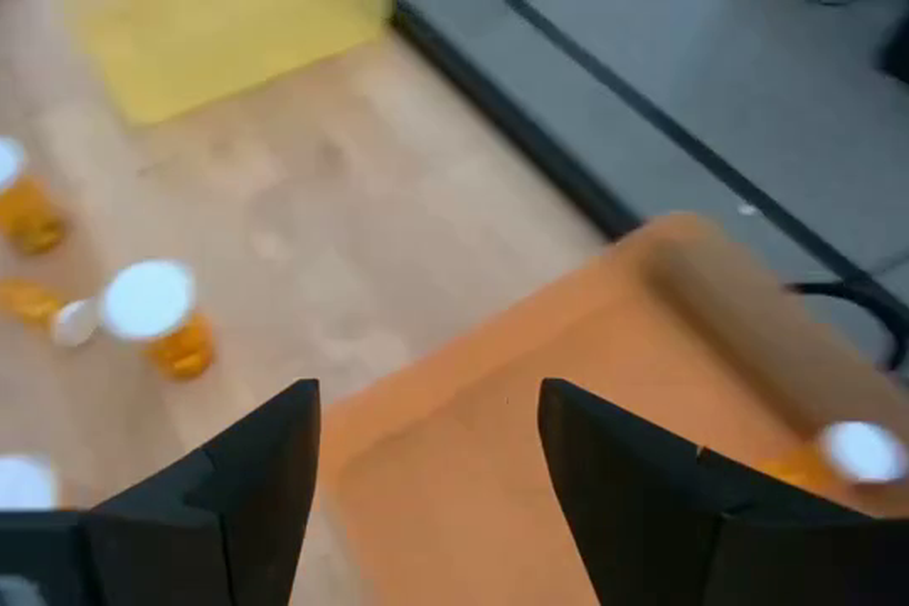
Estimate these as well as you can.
Is the fingertip distance to the white ribbed cap at (866, 451) shorter than 20 inches?
yes
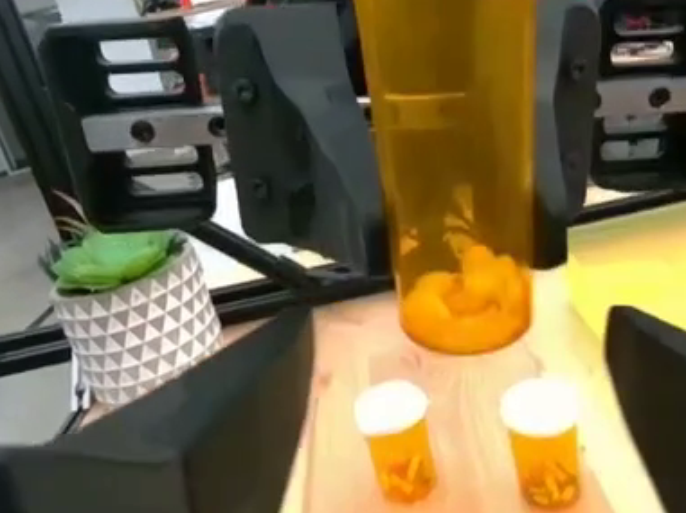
Is the fingertip distance to the white cap at (389, 405) shorter than 6 inches?
no
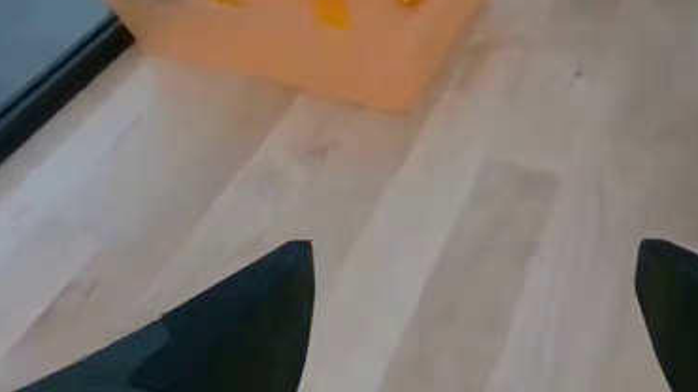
Is the fingertip distance to the orange bin at (366, 65) shorter than 20 inches?
yes
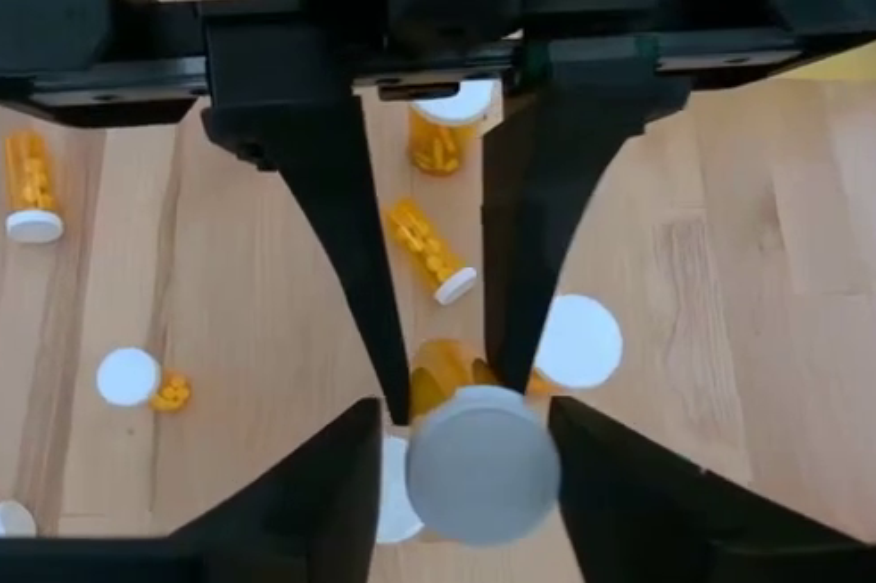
Is the fingertip distance to the pill bottle at (443, 118) shorter than 4 inches?
no
